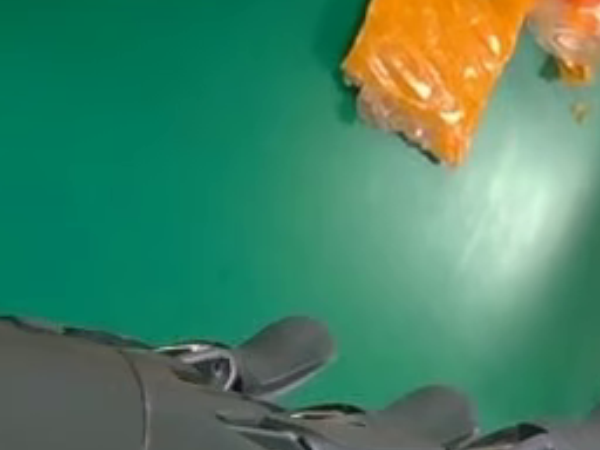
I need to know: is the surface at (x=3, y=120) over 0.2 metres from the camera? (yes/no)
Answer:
Yes
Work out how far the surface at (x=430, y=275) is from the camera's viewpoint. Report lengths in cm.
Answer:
57.2 centimetres
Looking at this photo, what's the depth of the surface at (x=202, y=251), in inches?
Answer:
17.1 inches
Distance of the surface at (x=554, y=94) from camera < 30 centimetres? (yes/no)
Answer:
No
